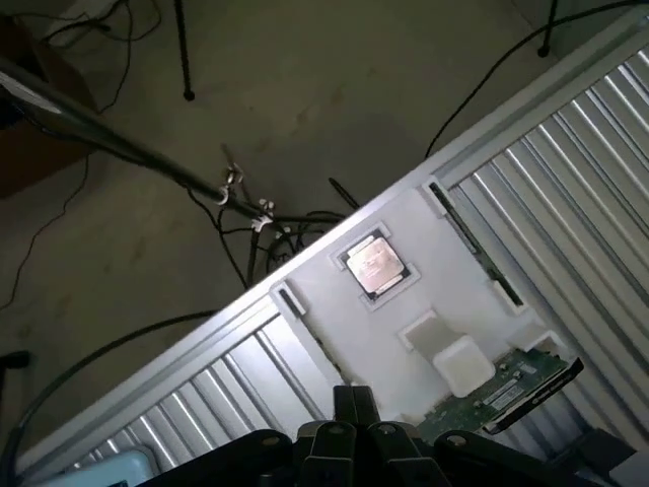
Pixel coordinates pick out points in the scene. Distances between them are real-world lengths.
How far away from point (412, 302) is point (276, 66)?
1.155 meters

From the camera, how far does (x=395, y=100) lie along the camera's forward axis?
1.265m

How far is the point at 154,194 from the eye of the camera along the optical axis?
129.0cm

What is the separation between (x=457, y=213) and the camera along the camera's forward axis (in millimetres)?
386

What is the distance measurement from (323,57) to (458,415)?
1237 millimetres

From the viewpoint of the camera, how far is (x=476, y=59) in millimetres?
1262

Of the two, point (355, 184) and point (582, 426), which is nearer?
point (582, 426)

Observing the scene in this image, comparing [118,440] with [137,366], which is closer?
[118,440]

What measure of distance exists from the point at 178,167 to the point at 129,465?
0.939ft

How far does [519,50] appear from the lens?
1.260m

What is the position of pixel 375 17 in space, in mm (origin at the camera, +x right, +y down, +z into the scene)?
(170, -755, 1297)

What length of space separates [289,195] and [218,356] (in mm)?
911

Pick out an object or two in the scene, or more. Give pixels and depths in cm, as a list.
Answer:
- processor chip (375, 267): 36.7 cm
- ram (477, 245): 35.7 cm
- white tray (335, 304): 38.0 cm

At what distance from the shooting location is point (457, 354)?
0.766ft

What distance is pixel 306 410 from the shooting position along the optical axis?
15.17 inches

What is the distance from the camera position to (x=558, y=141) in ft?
1.275

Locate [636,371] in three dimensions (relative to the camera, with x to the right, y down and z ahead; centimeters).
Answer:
(29.5, 11.7, 37.2)

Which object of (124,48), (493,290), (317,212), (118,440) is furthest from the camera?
(124,48)
